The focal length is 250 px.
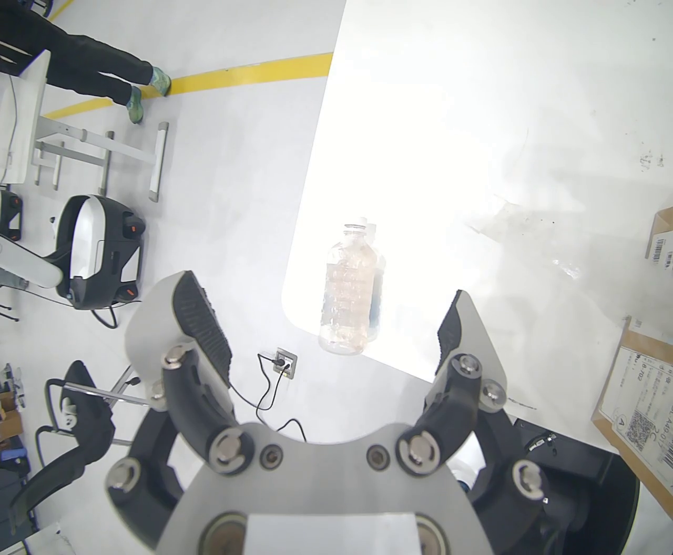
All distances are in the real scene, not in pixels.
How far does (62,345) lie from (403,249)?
3215 millimetres

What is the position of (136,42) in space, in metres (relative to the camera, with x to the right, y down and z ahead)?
(-1.372, -1.704, 1.616)

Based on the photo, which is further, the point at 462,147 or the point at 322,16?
the point at 322,16

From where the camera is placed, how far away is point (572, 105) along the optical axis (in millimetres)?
251

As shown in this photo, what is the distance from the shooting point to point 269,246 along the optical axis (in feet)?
3.889

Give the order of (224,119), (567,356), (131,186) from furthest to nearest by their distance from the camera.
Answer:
(131,186) → (224,119) → (567,356)

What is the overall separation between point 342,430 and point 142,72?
7.094ft

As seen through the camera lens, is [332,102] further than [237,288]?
No

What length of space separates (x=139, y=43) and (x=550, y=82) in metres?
2.536

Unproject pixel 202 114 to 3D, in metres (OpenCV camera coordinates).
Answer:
(-0.695, -0.914, 1.344)

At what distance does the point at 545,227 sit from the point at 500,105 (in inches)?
6.10

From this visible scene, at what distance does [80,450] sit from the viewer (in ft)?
3.440

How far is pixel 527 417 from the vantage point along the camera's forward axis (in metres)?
0.283

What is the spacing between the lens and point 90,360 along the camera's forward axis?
193.9cm

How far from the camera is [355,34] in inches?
13.83

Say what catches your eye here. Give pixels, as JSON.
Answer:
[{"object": "clear plastic bottle", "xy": [348, 295]}]

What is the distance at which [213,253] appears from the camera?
1333 millimetres

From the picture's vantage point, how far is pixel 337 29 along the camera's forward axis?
1.013m
